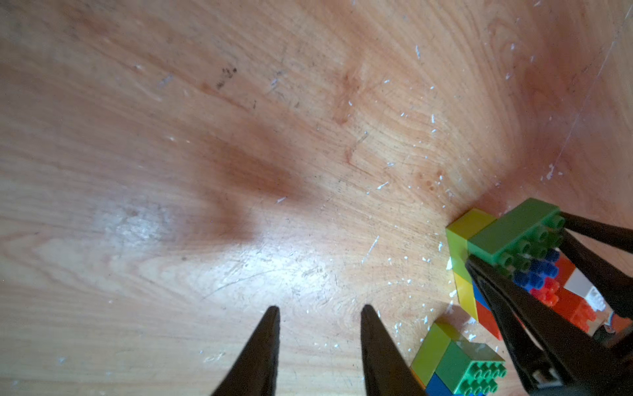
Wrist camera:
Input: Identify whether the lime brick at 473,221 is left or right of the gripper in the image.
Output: right
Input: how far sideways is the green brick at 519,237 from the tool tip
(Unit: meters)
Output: right 0.15 meters
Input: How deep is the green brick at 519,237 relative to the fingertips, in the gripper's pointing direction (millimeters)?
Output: 68 millimeters
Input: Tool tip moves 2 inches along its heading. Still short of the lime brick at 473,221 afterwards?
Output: yes
